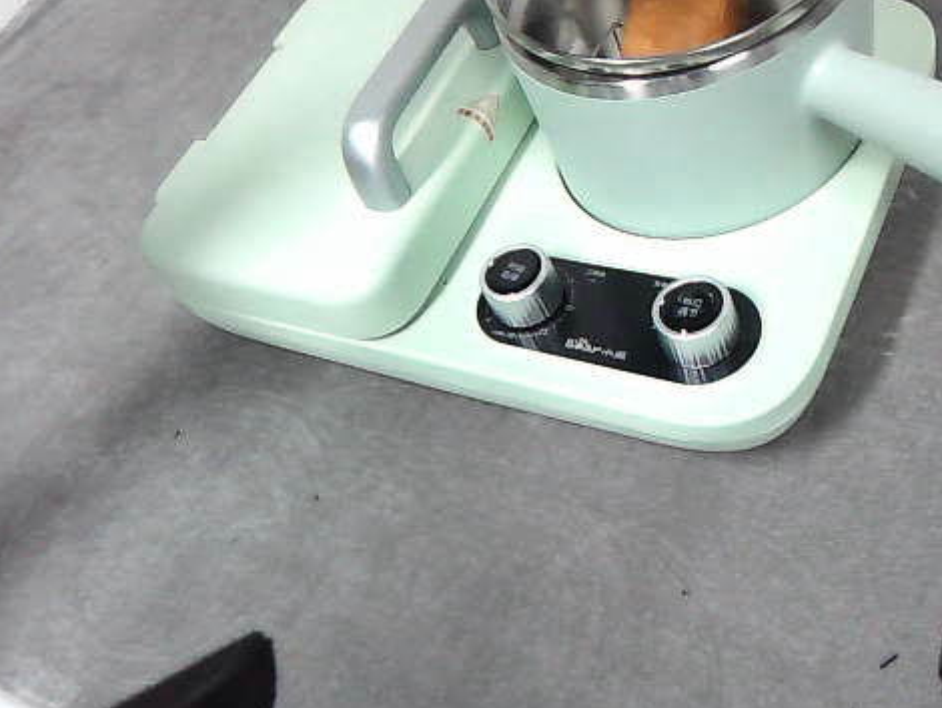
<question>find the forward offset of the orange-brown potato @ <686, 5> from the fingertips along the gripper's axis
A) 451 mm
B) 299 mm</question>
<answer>B</answer>
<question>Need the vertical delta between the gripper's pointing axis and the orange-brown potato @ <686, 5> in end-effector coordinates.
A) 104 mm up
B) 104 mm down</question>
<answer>A</answer>
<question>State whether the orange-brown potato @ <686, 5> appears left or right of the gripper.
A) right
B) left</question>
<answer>A</answer>
